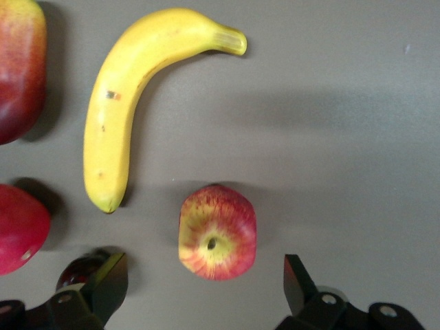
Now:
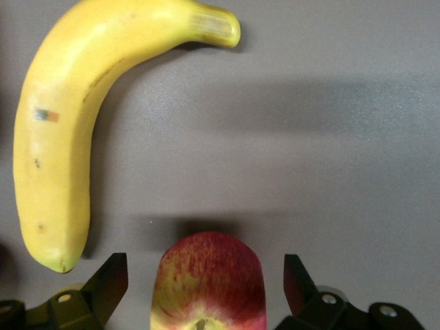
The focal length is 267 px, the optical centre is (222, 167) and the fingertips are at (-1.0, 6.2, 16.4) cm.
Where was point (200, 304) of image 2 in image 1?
[214, 223]
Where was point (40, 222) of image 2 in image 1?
[100, 171]
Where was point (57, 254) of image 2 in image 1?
[108, 196]
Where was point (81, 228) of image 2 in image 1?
[125, 179]
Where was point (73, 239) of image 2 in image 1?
[120, 186]
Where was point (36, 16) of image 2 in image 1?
[98, 24]
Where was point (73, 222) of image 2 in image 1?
[121, 173]
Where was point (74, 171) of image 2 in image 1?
[126, 136]
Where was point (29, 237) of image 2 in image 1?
[90, 182]
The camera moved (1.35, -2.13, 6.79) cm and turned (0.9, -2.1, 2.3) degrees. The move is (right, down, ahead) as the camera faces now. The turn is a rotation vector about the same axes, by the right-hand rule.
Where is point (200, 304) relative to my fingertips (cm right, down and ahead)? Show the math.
Match in image 1: (214, 223)
Lens distortion: small
Without the rotation = (214, 223) rotated by (-0.9, 2.1, -2.3) degrees = (226, 227)
Disparity in y = 227 - 304 = -77 px
Pixels from centre = 227 - 167 = 60 px
Depth = (focal length * move down - pixels from centre * move ahead) / disparity = (267 * (-2.13) - 60 * 6.79) / (-77) = (-568.71 - 407.4) / (-77) = -976.11 / (-77) = 12.7 cm
Right of the camera = (x - centre x) * depth / focal length = (200 - 222) * 12.7 / 267 = -1.0 cm
Down from the camera = (y - centre y) * depth / focal length = (304 - 167) * 12.7 / 267 = 6.5 cm
Offset = (right, down, depth) - fingertips = (-1.0, 6.5, 12.7) - (-1.0, 6.2, 16.4) = (0.0, 0.3, -3.7) cm
Would the fingertips close on that exact spot? maybe
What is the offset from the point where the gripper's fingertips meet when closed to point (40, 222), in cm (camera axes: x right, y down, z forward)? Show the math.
Match in image 1: (100, 171)
Lens distortion: small
Without the rotation = (100, 171) rotated by (-0.9, 2.1, -2.3) degrees = (112, 180)
Disparity in x = 112 - 40 = 72 px
Pixels from centre = 112 - 222 = -110 px
Depth = (focal length * move right - pixels from centre * move ahead) / disparity = (267 * 1.35 - (-110) * 6.79) / 72 = (360.45 - (-746.9)) / 72 = 1107.35 / 72 = 15.4 cm
Right of the camera = (x - centre x) * depth / focal length = (40 - 222) * 15.4 / 267 = -10.5 cm
Down from the camera = (y - centre y) * depth / focal length = (222 - 167) * 15.4 / 267 = 3.2 cm
Offset = (right, down, depth) - fingertips = (-10.5, 3.2, 15.4) - (-1.0, 6.2, 16.4) = (-9.5, -3.0, -1.0) cm
Would the fingertips close on that exact spot? no
